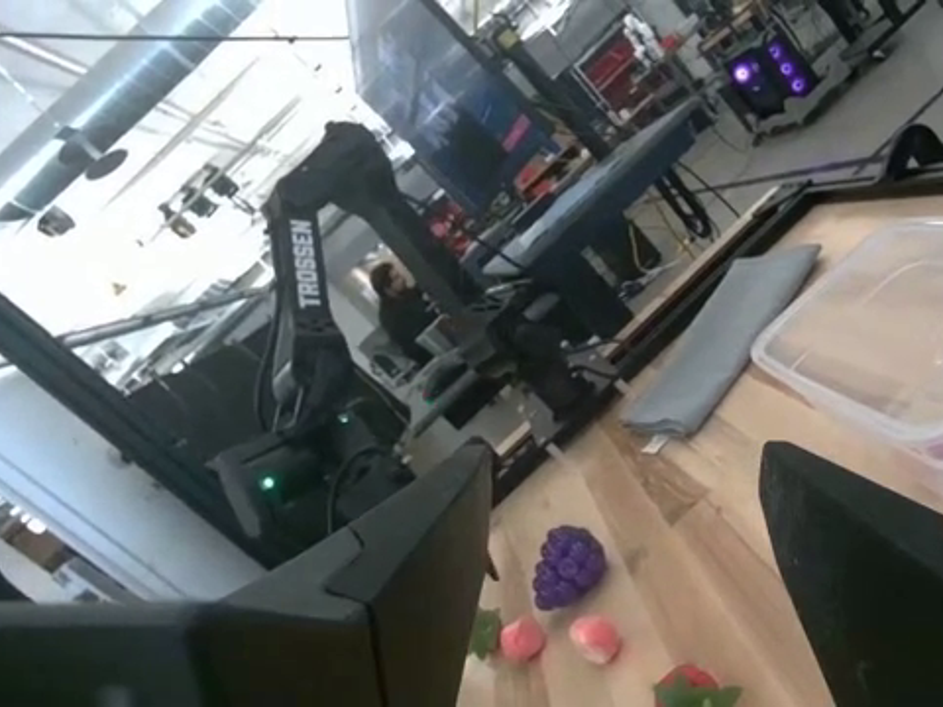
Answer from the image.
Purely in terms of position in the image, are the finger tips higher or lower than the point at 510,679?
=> In the image, the finger tips appear higher than the point at 510,679.
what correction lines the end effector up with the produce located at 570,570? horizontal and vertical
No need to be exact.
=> Move 1 centimetre to the left and 25 centimetres down to align with the produce located at 570,570.
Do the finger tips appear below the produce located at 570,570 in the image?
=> No.
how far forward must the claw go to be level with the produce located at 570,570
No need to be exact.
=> Something like 29 centimetres.
